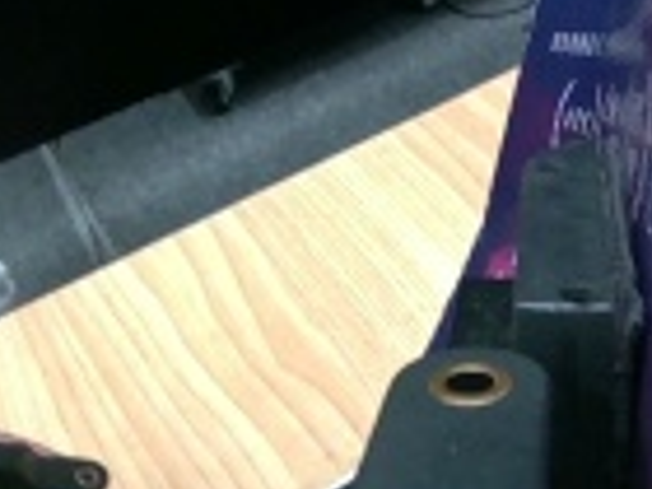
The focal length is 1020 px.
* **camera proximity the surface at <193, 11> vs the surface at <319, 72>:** The surface at <193, 11>.
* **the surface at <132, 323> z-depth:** 39.7 cm.
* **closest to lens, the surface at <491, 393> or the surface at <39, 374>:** The surface at <491, 393>.
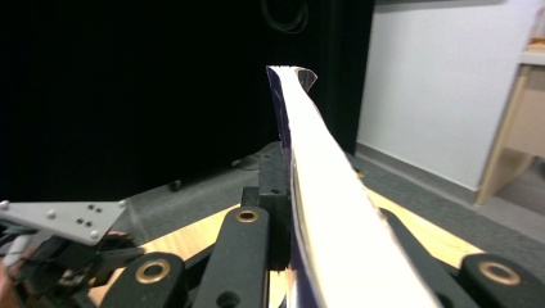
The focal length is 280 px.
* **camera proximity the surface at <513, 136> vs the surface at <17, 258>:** The surface at <17, 258>.
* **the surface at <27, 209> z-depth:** 21.8 cm.
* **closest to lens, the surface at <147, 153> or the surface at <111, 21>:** The surface at <111, 21>.
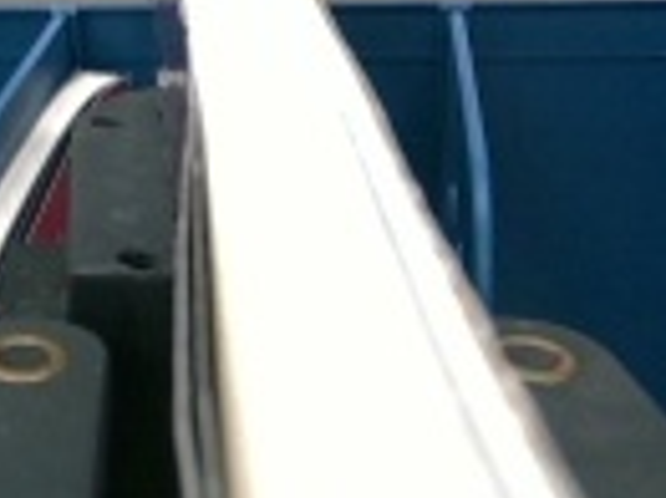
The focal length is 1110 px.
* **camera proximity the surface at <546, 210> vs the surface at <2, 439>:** The surface at <2, 439>.
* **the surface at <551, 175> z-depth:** 25.1 cm.
